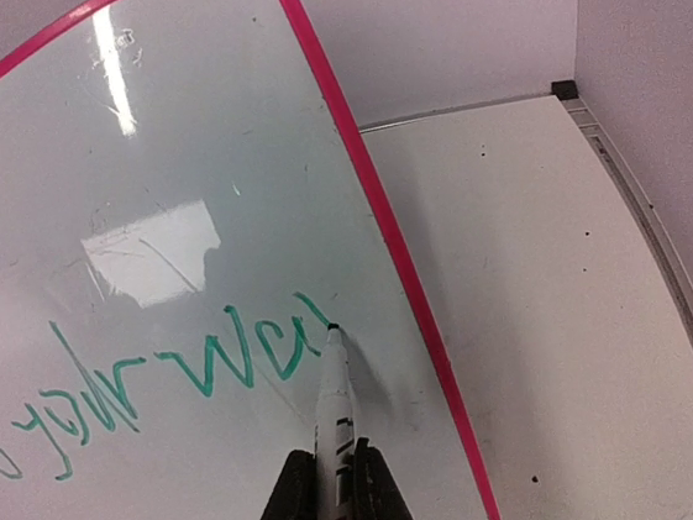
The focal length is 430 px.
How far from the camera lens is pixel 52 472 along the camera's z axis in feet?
0.444

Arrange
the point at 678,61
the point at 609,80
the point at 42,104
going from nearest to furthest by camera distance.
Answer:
1. the point at 42,104
2. the point at 678,61
3. the point at 609,80

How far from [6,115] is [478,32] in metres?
0.427

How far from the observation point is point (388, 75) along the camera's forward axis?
1.423ft

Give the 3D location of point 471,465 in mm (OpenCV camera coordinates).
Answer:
(53, 87, 162)

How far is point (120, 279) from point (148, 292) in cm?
1.0

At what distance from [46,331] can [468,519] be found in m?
0.194

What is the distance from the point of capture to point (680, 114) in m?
0.254

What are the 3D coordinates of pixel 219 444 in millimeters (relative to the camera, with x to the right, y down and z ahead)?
(-45, 66, 139)

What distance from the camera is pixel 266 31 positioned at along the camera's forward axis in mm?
110

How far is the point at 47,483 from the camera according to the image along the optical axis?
0.447 ft

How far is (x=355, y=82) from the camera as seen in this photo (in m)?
0.436

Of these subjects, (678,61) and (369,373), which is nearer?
(369,373)

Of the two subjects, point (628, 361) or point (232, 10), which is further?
point (628, 361)

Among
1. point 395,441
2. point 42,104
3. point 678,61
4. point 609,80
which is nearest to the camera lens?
point 42,104

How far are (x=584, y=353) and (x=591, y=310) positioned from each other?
0.034 metres

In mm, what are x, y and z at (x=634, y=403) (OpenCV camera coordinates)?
(187, 93, 223)

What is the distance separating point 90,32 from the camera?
10.3cm

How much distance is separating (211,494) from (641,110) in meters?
0.423

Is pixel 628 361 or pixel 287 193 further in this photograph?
pixel 628 361

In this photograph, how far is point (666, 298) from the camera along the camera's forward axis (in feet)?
0.833

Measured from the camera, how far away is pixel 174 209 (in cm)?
12.0

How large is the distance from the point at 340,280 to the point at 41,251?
0.101 meters
